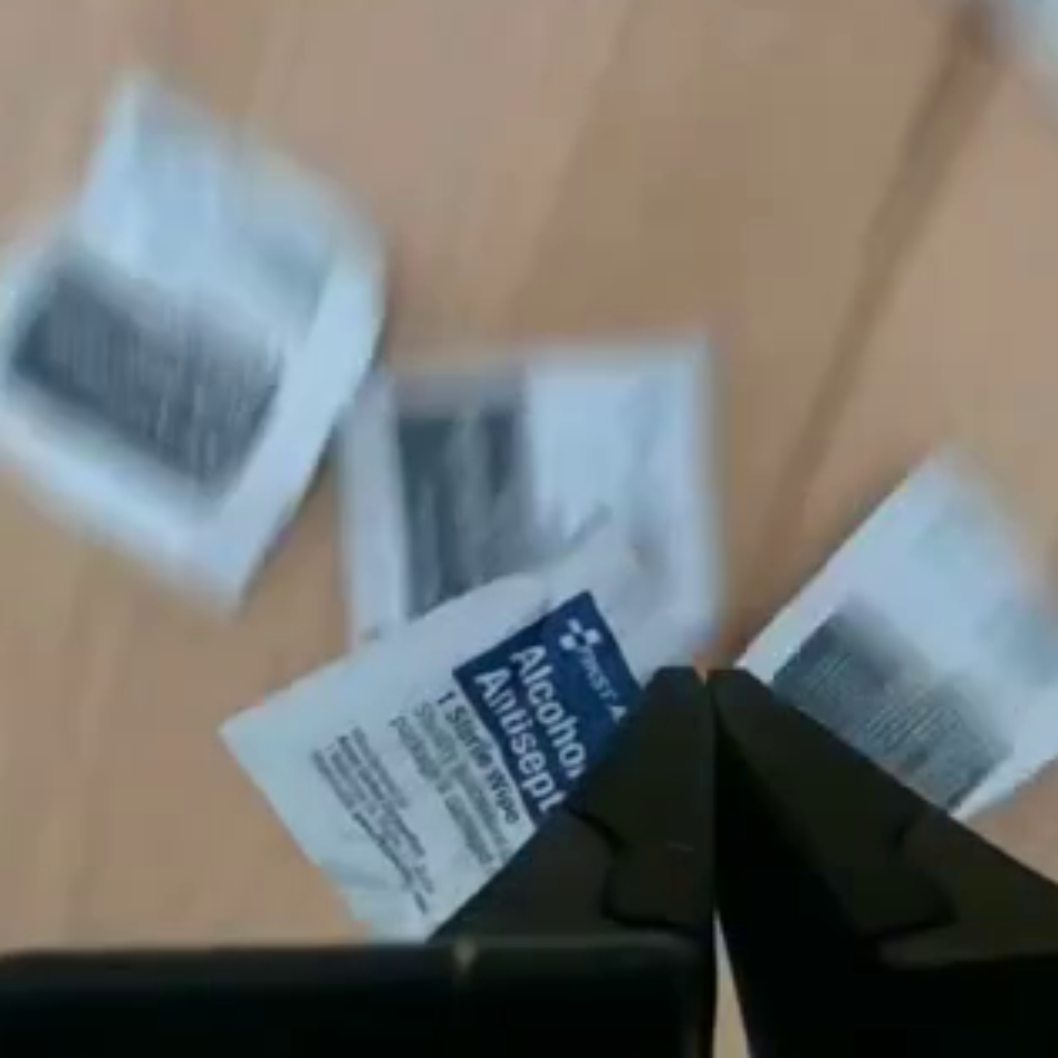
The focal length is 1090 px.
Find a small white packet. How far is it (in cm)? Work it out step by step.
Pixel: (925, 651)
Opposite edges: (839, 554), (1052, 758)
Span in the image = √((1052 − 839)² + (758 − 554)²) = 295 px
Real span ≈ 4.7 cm
Distance = focal length × real span ÷ span in the image = 1090 × 4.7 ÷ 295 = 17.4 cm
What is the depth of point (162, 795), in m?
0.156
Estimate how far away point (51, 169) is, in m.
0.148
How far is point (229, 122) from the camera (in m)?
0.150
